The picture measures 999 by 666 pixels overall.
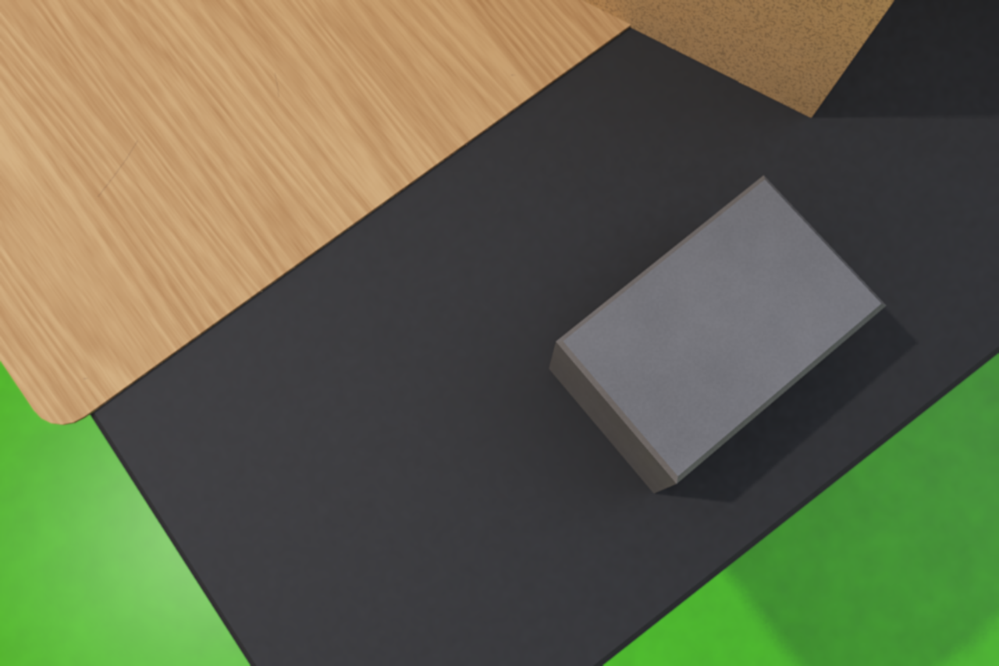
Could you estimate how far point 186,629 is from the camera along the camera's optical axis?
39.86 inches

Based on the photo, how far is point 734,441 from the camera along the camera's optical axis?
0.971 feet

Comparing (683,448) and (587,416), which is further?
(587,416)

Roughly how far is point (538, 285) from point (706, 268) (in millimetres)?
62

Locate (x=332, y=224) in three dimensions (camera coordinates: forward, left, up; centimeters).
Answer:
(31.1, 5.5, 3.6)

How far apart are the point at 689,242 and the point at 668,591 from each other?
105 mm

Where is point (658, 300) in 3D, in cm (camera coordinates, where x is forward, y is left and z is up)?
(26.4, -4.4, 0.9)

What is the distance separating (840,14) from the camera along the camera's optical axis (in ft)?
0.885

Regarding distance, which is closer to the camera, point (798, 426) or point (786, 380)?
point (786, 380)

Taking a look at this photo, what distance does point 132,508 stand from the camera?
41.04 inches

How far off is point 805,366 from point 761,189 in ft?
0.173

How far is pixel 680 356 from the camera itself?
26.0 centimetres

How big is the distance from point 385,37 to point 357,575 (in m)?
0.180

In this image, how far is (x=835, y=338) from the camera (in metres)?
0.262

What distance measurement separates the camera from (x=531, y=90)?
1.058ft

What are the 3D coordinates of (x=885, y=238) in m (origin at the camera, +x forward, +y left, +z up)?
(0.312, -0.127, 0.031)

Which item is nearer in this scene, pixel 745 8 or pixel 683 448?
pixel 683 448

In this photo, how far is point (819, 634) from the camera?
1.012 metres

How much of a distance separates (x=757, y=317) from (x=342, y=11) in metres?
0.179

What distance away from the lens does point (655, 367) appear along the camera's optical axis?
0.852 ft

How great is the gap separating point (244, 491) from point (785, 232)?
0.179 metres
